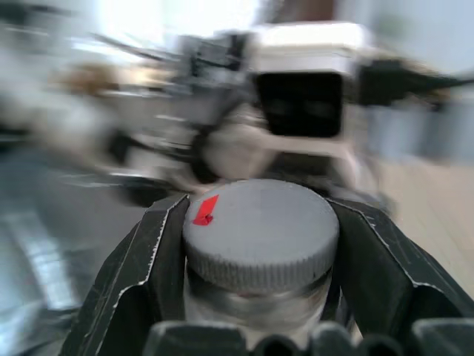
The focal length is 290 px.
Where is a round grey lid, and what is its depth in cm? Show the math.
Pixel: (261, 236)
Edge pixels: (184, 236), (337, 236)
Apparent size = 337 - 184 = 153 px
Real size: about 4.2 cm
Distance from the camera = focal length * real size / apparent size = 290 * 4.2 / 153 = 8.0 cm
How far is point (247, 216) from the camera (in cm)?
8.8
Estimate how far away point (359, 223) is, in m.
0.076
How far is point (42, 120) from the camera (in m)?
0.279
